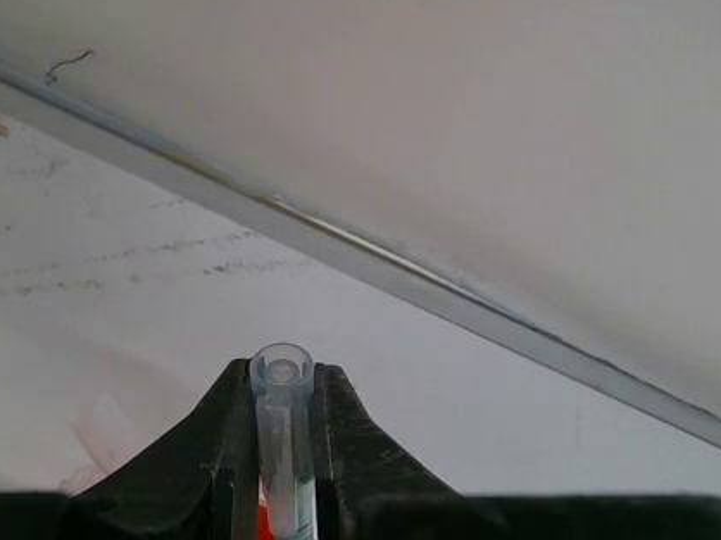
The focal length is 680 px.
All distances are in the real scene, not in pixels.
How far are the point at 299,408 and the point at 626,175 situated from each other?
0.242m

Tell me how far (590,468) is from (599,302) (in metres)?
0.099

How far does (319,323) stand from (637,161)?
176 millimetres

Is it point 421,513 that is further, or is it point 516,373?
point 516,373

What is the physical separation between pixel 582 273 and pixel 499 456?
0.375 feet

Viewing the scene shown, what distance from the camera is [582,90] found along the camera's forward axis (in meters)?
0.282

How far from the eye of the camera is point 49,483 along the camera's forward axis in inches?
11.23

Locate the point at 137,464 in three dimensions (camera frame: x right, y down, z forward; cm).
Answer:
(-3.0, 2.6, 8.7)

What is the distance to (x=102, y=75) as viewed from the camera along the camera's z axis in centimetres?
36.2

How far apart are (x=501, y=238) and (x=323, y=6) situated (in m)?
0.169

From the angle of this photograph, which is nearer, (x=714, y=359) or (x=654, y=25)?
(x=654, y=25)

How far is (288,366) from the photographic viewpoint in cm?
13.0

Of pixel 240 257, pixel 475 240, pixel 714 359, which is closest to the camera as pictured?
pixel 240 257

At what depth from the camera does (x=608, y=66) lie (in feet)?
0.883

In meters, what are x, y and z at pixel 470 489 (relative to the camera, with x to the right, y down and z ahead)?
(0.060, 0.120, 0.369)

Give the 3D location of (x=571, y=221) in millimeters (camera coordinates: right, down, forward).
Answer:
(108, -24, 355)

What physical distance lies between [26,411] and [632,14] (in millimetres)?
294

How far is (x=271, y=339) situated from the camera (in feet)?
1.170

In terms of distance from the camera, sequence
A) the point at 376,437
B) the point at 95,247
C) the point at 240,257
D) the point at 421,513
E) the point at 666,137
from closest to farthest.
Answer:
the point at 421,513 → the point at 376,437 → the point at 666,137 → the point at 95,247 → the point at 240,257

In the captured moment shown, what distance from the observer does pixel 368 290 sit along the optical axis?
15.51 inches

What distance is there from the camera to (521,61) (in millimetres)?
278

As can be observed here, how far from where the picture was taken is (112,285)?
1.093 ft

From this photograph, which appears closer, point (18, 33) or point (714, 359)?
point (18, 33)
